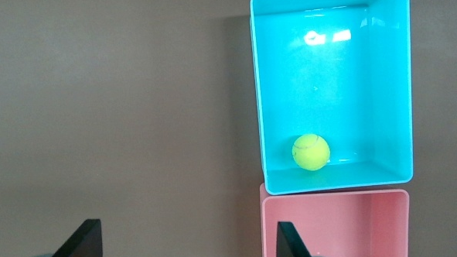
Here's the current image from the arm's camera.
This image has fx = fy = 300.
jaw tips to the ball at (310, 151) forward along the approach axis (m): 0.378
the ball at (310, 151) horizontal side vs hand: right
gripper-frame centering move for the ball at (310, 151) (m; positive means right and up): (0.195, -0.042)
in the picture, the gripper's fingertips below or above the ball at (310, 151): below
